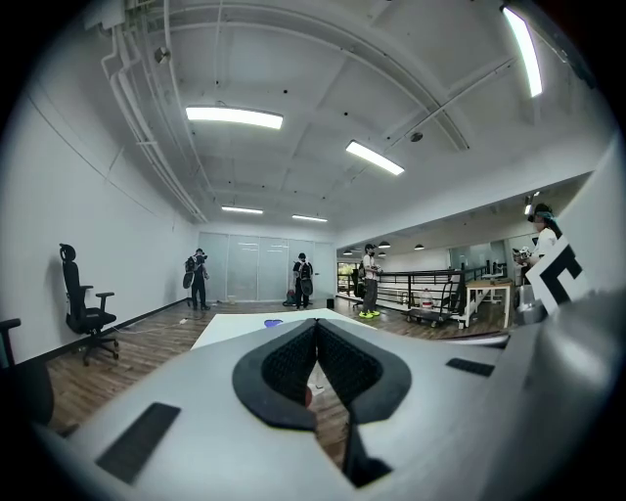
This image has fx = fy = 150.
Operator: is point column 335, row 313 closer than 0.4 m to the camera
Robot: no
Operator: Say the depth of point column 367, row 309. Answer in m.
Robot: 3.18 m or so.
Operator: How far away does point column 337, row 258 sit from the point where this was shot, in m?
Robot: Its depth is about 6.21 m.
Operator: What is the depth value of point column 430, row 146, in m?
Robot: Close to 2.17 m.
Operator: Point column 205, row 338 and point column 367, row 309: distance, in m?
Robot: It's about 3.34 m.
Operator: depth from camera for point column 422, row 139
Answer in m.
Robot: Its depth is about 2.09 m.
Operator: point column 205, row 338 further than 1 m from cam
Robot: no
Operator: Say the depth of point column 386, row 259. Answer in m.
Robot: Roughly 6.77 m from the viewpoint.
